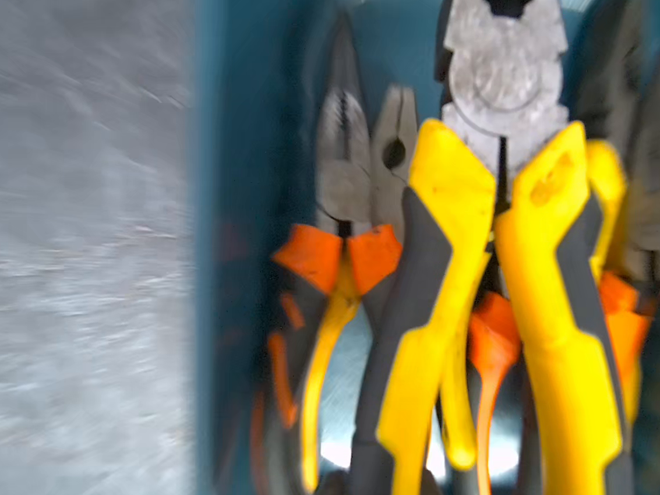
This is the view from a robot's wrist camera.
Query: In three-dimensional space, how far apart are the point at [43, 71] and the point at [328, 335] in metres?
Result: 0.150 meters
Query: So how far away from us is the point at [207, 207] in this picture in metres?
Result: 0.098 meters
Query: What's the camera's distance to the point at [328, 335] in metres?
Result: 0.134 meters
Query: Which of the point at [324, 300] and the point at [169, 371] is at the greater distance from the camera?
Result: the point at [169, 371]
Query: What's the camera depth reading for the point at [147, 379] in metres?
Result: 0.177 meters
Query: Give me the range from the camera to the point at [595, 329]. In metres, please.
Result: 0.063 meters
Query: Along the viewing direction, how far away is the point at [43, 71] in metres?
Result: 0.170 meters
